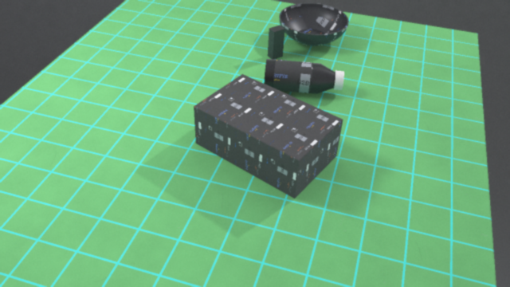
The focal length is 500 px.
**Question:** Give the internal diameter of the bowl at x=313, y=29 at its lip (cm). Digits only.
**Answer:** 12.4

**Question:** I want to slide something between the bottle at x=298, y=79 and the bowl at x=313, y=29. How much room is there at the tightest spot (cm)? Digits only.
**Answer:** 8.6

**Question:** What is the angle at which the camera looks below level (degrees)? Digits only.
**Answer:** 40

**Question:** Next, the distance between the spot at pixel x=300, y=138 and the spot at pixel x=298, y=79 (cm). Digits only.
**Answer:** 18.6

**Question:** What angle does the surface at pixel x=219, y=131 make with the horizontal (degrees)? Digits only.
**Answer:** 90

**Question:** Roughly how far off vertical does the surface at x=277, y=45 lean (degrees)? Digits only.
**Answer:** 0

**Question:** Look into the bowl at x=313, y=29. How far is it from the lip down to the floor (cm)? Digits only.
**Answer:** 3.9

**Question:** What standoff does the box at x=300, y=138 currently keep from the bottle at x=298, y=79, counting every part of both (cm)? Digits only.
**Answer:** 5.4

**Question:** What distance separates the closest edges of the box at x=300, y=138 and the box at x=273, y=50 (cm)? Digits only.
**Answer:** 15.9

